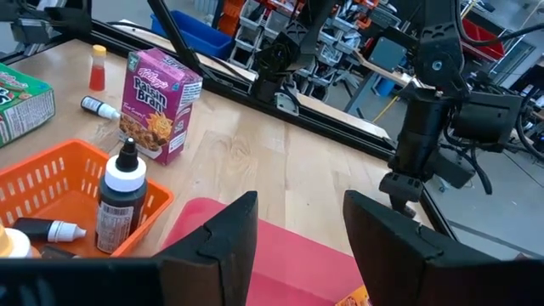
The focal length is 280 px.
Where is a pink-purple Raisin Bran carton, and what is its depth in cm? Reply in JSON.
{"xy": [163, 85], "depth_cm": 28.9}
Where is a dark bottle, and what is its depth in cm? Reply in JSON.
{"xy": [123, 183], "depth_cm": 19.9}
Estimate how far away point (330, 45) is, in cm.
205.2
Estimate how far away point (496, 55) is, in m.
3.903
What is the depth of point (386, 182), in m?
0.417
